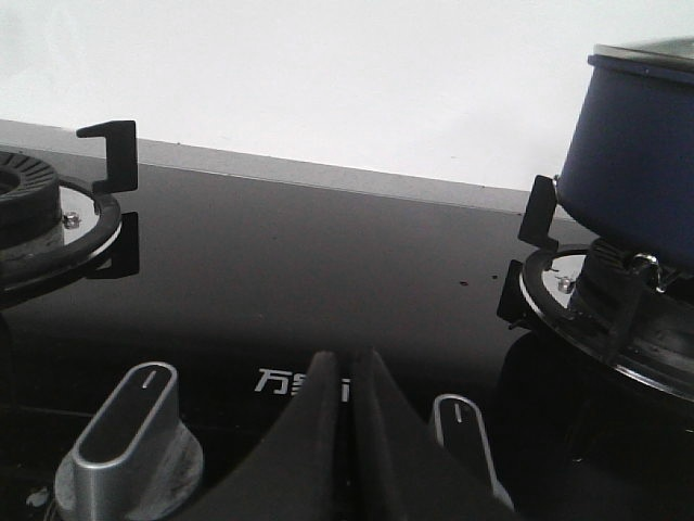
Query: What is the depth value of pixel (650, 479) in centimeters? No need to be exact. Number only.
Result: 22
Query: How far off is pixel (352, 365) from whoever took this picture in centimeters? No need to be exact. Number only.
Result: 10
Query: 50 cm: is pixel (3, 205) farther than that from the camera? Answer yes or no.
Result: no
Query: What's the depth of pixel (203, 43) in this frame in centimeters? No need to be exact. Number only.
Result: 52
Query: How much is the distance from pixel (352, 365) to pixel (203, 43) in centimeters? No need to be exact. Number only.
Result: 49
Query: Is pixel (420, 56) nearer to the camera than pixel (41, 494), or the other way round?
Result: pixel (41, 494)
Query: Calculate the distance from pixel (427, 21) to pixel (650, 479). In centimeters, please. No need to be exact. Number only.
Result: 42
